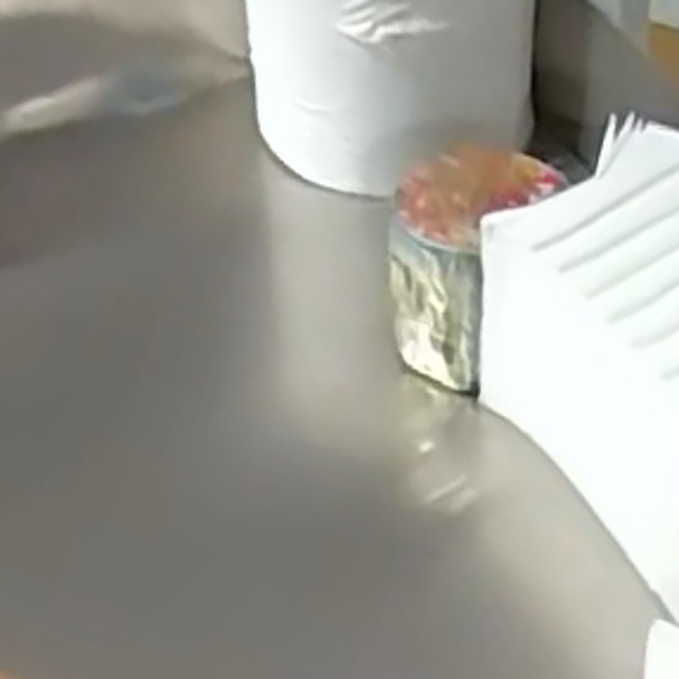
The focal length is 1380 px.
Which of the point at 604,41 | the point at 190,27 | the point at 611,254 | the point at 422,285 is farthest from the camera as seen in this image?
the point at 190,27

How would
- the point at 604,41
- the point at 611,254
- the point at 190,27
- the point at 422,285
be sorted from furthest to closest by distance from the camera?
the point at 190,27 > the point at 604,41 > the point at 422,285 > the point at 611,254

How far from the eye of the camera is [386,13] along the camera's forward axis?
0.723 m

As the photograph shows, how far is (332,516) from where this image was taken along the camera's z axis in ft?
2.924

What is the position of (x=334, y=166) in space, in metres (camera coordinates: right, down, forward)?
(-0.002, -0.102, 0.809)

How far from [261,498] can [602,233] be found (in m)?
0.393

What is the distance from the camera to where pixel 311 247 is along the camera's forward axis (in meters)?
0.834

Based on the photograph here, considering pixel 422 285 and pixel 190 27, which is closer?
pixel 422 285

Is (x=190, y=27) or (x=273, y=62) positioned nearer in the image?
(x=273, y=62)

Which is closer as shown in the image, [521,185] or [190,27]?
[521,185]

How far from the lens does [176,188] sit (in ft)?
3.010

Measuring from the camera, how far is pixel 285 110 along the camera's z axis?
0.805 m

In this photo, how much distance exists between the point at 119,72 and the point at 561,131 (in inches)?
11.17

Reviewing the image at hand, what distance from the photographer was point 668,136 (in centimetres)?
63.8

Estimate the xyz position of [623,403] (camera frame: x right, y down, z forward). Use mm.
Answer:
(116, 26, 560)

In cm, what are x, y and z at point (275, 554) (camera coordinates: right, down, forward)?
(-4.1, 14.1, 91.2)

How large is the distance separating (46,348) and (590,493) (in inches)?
17.36

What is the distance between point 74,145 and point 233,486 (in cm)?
24.6

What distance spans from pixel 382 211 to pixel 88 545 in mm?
307

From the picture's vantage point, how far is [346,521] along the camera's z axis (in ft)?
2.914

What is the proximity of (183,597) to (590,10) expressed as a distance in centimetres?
46.8

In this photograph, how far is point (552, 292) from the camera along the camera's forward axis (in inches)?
22.80

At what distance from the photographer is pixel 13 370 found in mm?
921
